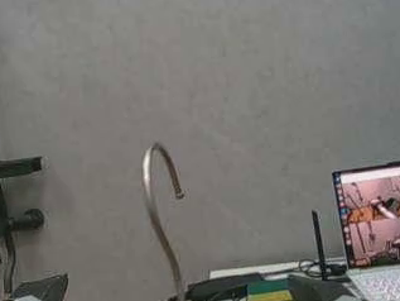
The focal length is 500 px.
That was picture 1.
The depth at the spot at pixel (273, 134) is 1.36 metres.
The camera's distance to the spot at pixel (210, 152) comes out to 1.37 metres.
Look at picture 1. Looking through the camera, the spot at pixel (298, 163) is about 1.36 metres away.
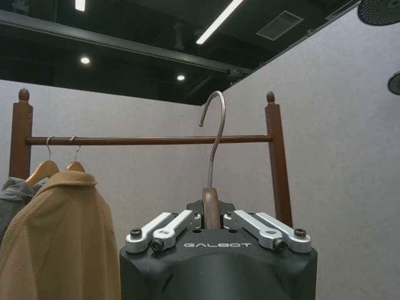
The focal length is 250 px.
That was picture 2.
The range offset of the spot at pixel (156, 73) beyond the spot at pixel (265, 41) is 1.77 metres.
